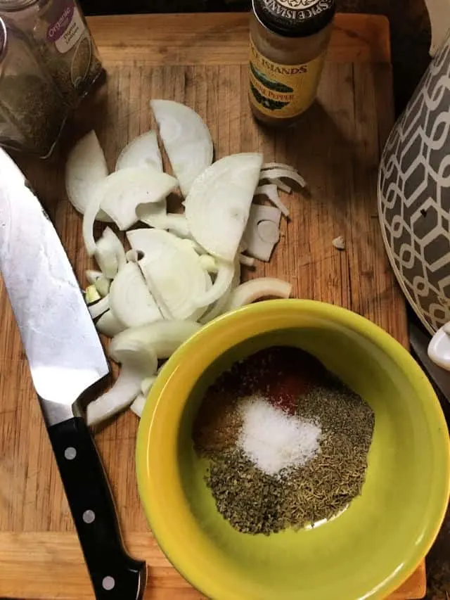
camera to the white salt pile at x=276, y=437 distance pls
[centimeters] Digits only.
56.5
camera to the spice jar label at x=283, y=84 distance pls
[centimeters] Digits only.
58.2
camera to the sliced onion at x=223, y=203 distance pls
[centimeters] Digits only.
60.9
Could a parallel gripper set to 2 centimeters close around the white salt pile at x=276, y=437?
nope
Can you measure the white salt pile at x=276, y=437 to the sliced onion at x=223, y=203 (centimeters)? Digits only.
14.9
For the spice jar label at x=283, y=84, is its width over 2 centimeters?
yep
